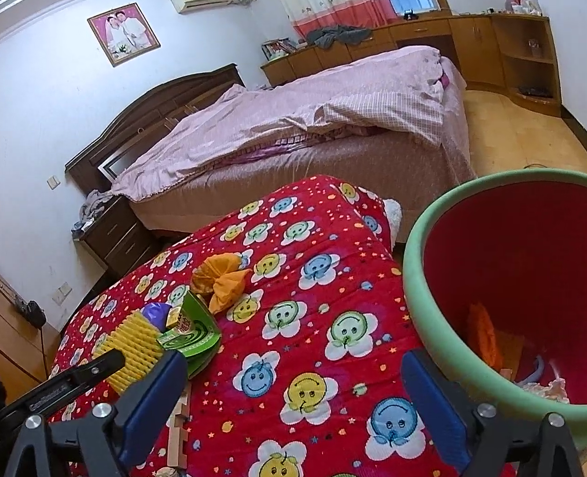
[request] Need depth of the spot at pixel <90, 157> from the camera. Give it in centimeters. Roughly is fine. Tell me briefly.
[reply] The spot at pixel <90, 157> appears at a camera distance of 169 cm.
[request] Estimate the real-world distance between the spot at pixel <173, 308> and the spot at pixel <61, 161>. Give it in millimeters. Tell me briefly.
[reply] The distance from the spot at pixel <173, 308> to the spot at pixel <61, 161> is 2150 mm.
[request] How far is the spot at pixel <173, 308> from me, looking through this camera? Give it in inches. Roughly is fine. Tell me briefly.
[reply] Looking through the camera, the spot at pixel <173, 308> is about 11 in away.
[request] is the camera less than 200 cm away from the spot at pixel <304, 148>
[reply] Yes.
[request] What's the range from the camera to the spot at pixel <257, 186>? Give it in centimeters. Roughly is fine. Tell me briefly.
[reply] The z-distance from the camera to the spot at pixel <257, 186> is 99 cm.
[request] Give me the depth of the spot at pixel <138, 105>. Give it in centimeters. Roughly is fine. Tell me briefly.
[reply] The distance from the camera to the spot at pixel <138, 105> is 196 cm.
